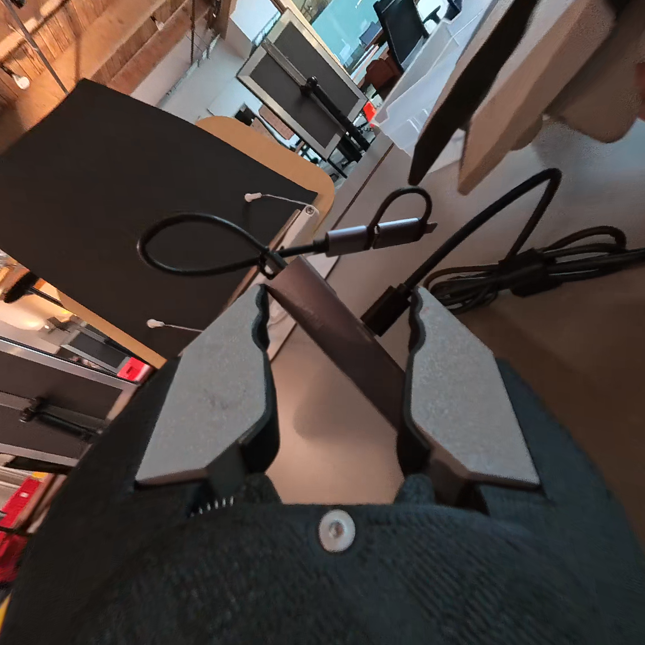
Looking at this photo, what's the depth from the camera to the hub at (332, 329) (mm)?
134 mm
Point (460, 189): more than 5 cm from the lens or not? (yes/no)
yes
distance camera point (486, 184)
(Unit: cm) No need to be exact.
29 cm
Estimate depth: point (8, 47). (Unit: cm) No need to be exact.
297 cm
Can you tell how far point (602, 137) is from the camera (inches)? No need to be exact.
5 in
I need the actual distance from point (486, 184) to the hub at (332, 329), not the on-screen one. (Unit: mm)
263 mm
